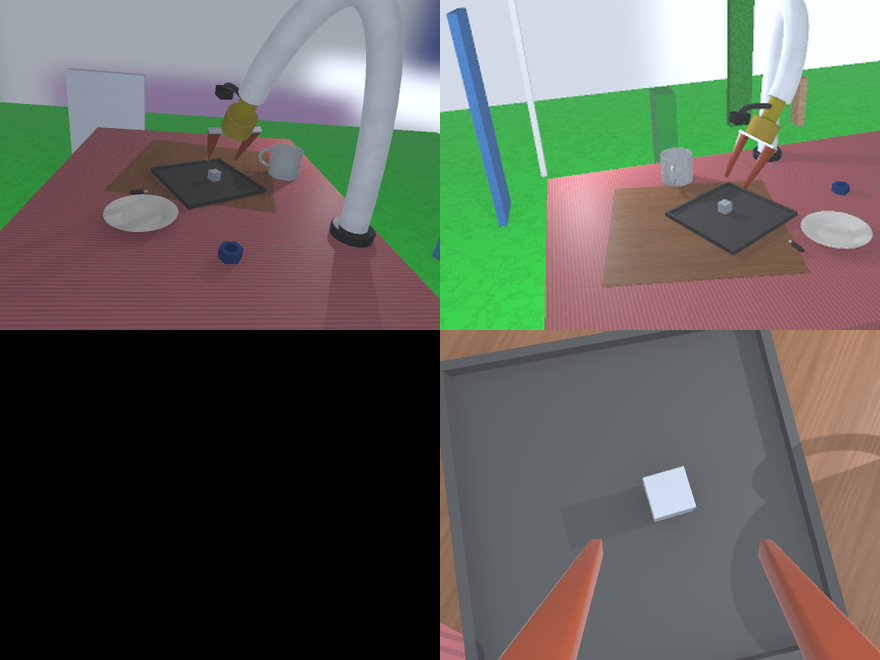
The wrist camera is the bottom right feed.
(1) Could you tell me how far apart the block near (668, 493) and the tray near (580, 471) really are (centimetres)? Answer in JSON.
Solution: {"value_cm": 6.5}
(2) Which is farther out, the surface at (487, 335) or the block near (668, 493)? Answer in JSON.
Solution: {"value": "surface at (487, 335)"}
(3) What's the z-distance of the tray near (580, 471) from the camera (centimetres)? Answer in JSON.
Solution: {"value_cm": 23.1}
